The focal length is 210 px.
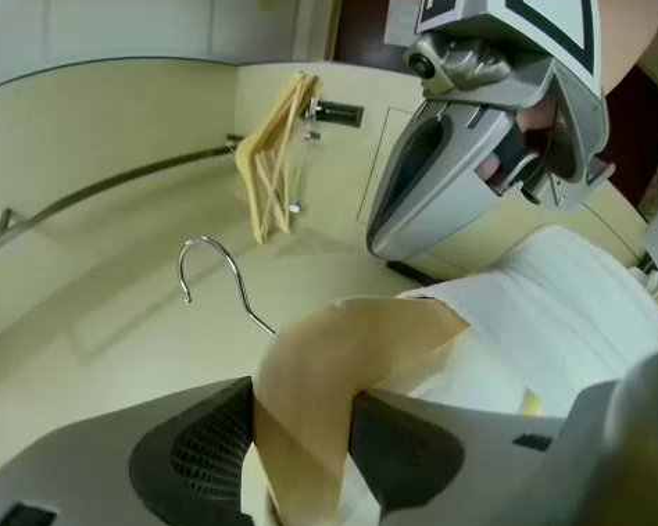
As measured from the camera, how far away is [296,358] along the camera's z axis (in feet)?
0.293

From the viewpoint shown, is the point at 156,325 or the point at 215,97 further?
the point at 215,97

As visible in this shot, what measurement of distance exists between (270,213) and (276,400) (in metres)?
0.562

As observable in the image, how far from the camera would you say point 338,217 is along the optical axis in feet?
2.462

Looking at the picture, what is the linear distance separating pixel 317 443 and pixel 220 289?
500 mm

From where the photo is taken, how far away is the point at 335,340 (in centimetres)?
9.5

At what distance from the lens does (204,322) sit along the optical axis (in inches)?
16.11

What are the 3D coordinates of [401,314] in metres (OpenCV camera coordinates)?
(0.039, 0.027, 0.109)

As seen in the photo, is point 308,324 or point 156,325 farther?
point 156,325

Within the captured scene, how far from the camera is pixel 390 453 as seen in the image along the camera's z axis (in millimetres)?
58

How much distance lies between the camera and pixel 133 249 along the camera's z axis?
20.39 inches

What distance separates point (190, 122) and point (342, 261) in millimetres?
699

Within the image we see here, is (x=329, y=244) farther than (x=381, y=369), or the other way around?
(x=329, y=244)

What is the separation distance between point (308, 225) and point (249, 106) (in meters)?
0.516

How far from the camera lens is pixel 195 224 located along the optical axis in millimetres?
686

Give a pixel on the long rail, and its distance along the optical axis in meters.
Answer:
(121, 179), 0.309 meters

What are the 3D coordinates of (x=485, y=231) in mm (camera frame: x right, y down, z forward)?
(453, -95, 549)

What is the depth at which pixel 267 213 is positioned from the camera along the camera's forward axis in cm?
56.8
